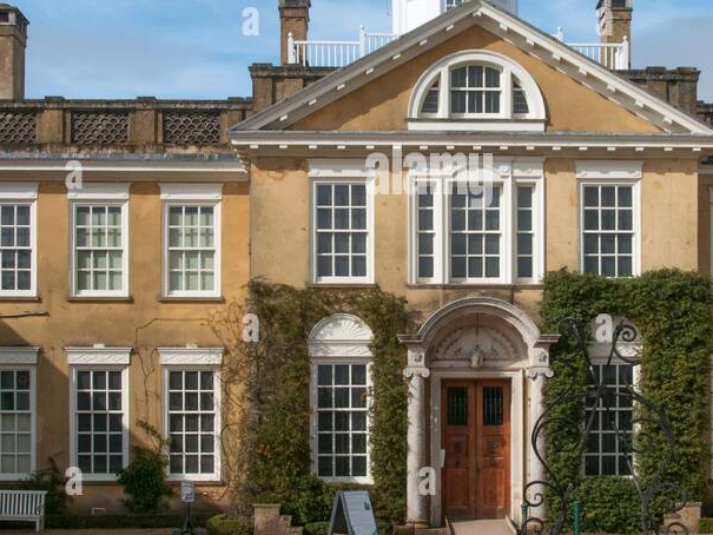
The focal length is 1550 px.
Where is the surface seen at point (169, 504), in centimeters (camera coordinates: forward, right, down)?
(2908, -348, 441)

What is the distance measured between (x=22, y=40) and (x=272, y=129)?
8.39 meters

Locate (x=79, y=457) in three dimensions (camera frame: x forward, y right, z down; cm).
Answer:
(2937, -518, 356)

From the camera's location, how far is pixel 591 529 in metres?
26.1

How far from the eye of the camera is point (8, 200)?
29743mm

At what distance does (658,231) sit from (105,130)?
10.8 m

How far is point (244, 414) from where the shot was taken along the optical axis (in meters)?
27.1

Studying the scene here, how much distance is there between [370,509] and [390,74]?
24.9ft

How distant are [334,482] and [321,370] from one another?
196 centimetres

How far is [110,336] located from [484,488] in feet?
25.4

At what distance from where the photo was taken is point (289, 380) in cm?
2678

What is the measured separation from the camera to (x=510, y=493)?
27053mm

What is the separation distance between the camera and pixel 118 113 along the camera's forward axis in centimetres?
3008

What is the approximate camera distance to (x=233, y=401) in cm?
2795

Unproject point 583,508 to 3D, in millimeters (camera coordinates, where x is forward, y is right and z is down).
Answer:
(26141, 3853, 4082)

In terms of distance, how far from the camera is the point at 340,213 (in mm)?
27373

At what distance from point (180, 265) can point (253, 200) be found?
10.4ft

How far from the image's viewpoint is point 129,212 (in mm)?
29672
